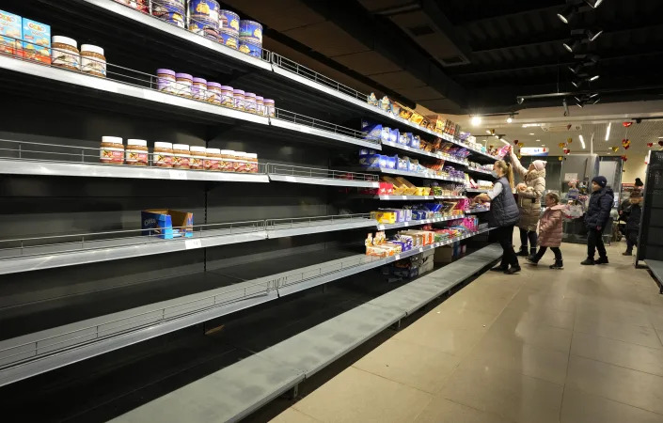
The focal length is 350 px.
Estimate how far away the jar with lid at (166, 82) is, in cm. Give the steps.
Edges: (166, 68), (166, 92)
Actual size ≈ 11.7 cm
Size in pixels = 92 − 68 = 24 px
Distance = focal length × actual size ÷ size in pixels = 350 × 11.7 ÷ 24 = 170.6 cm
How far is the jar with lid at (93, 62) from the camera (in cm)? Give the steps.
Edges: (93, 45), (93, 75)
Actual size ≈ 12.5 cm
Size in pixels = 75 − 45 = 30 px
Distance = focal length × actual size ÷ size in pixels = 350 × 12.5 ÷ 30 = 145.8 cm
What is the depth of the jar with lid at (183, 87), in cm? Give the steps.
Edges: (184, 73), (184, 97)
Actual size ≈ 12.0 cm
Size in pixels = 97 − 73 = 24 px
Distance = focal length × actual size ÷ size in pixels = 350 × 12.0 ÷ 24 = 175.0 cm
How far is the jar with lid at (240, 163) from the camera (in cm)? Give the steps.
Edges: (240, 151), (239, 172)
Actual size ≈ 12.4 cm
Size in pixels = √((240 − 239)² + (172 − 151)²) = 21 px
Distance = focal length × actual size ÷ size in pixels = 350 × 12.4 ÷ 21 = 206.7 cm
